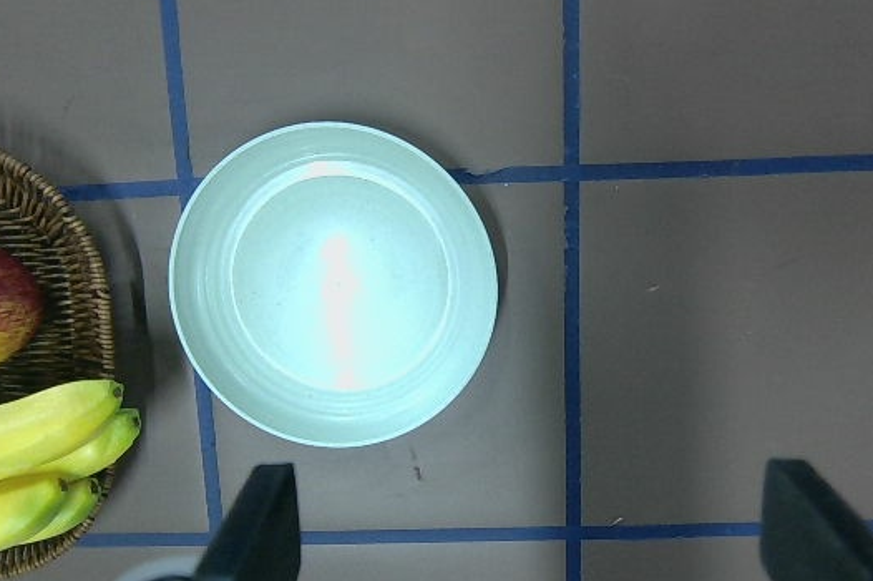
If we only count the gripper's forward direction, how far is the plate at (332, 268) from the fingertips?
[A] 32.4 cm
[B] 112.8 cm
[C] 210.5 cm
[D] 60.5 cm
[A]
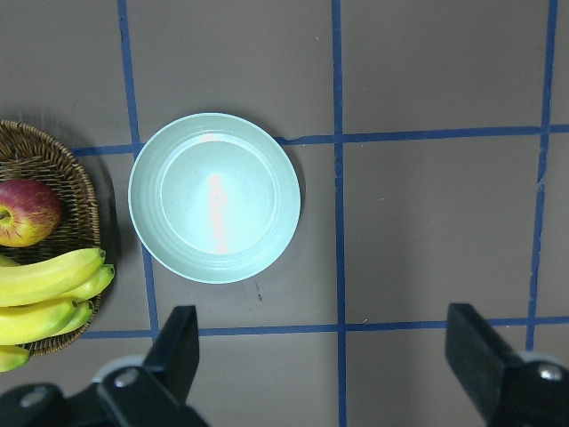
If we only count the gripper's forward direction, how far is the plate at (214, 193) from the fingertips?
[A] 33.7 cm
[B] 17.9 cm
[A]
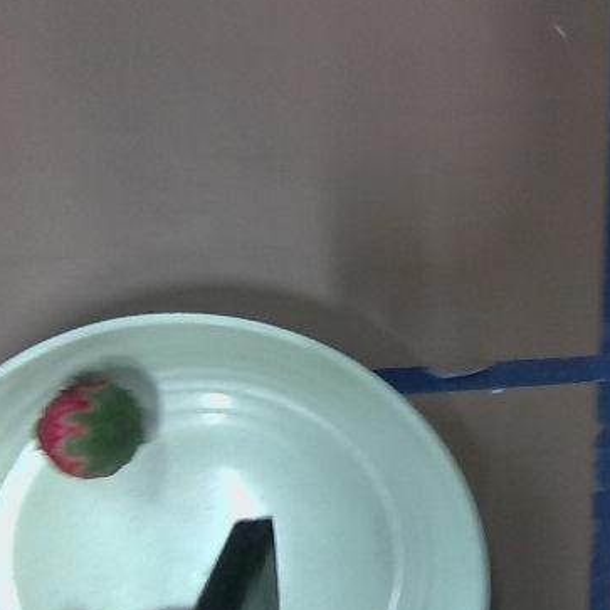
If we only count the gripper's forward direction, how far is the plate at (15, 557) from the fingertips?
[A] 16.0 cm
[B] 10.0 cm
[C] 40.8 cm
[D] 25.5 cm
[B]
